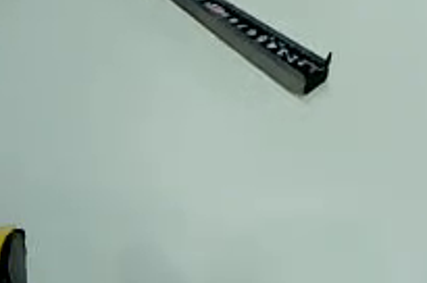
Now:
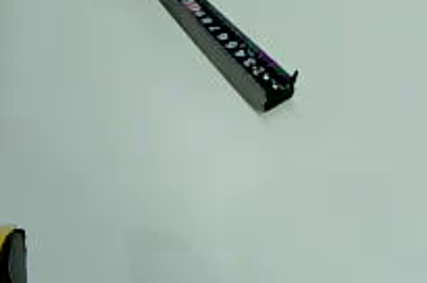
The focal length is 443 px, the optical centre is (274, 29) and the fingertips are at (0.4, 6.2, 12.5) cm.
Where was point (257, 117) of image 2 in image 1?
[297, 101]
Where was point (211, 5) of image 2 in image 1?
[234, 6]
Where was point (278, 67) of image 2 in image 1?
[310, 53]
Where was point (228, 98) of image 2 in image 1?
[265, 87]
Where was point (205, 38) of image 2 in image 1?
[233, 36]
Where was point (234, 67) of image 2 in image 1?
[267, 58]
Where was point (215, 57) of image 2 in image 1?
[247, 51]
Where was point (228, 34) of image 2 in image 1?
[256, 30]
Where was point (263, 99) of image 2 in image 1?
[302, 83]
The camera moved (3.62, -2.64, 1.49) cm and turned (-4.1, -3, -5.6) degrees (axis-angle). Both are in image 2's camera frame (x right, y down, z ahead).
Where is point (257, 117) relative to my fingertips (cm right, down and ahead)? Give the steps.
In image 1: (297, 101)
Lens distortion: small
Without the rotation = (297, 101) rotated by (4.1, 3, 5.6) degrees = (314, 72)
Shift in x = 314 - 257 = 57 px
Pixels from centre = 314 - 274 = 40 px
Depth = (focal length × move right - pixels from centre × move ahead) / shift = (443 × 3.62 - 40 × 1.49) / 57 = (1603.66 - 59.6) / 57 = 1544.06 / 57 = 27.1 cm
Right of the camera ≈ -1.1 cm
Down from the camera ≈ 5.5 cm
Offset = (right, down, depth) - fingertips = (-1.1, 5.5, 27.1) - (0.4, 6.2, 12.5) = (-1.5, -0.7, 14.6) cm
Would closing now pinch that exact spot? no
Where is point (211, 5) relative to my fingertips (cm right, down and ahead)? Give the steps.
In image 1: (234, 6)
Lens distortion: small
Without the rotation = (234, 6) rotated by (4.1, 3, 5.6) degrees = (261, -28)
Shift in x = 261 - 211 = 50 px
Pixels from centre = 261 - 274 = -13 px
Depth = (focal length × move right - pixels from centre × move ahead) / shift = (443 × 3.62 - (-13) × 1.49) / 50 = (1603.66 - (-19.37)) / 50 = 1623.03 / 50 = 32.5 cm
Right of the camera = (x - centre x) × depth / focal length = (211 - 274) × 32.5 / 443 = -4.6 cm
Down from the camera = (y - centre y) × depth / focal length = (5 - 29) × 32.5 / 443 = -1.8 cm
Offset = (right, down, depth) - fingertips = (-4.6, -1.8, 32.5) - (0.4, 6.2, 12.5) = (-5.0, -8.0, 20.0) cm
Would closing now pinch that exact spot? no
